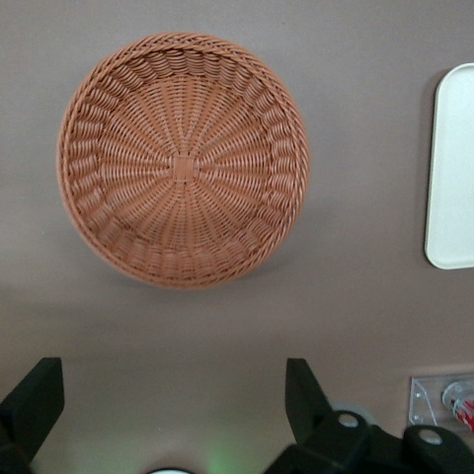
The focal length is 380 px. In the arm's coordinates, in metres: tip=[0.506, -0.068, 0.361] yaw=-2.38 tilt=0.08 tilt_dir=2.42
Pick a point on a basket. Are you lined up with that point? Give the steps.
Basket: at (184, 157)
Spot straight below the gripper: (193, 217)
Gap right in the image: about -0.009 m
Gap up in the image: about 0.076 m
Image right, in the arm's axes = (cos(yaw), sin(yaw)) = (cos(-2.38), sin(-2.38)) = (-0.724, -0.690)
Image up, in the arm's axes = (-sin(yaw), cos(yaw)) = (0.690, -0.724)
Move = gap right * image right + gap up * image up = -0.009 * (-0.724, -0.690) + 0.076 * (0.690, -0.724) = (0.059, -0.049) m
Target = tip + move = (0.506, -0.068) + (0.059, -0.049) = (0.565, -0.117) m
Distance to move = sqrt(0.059^2 + (-0.049)^2) = 0.077 m
Lined up (within 0.02 m)? 0.077 >= 0.02, so no
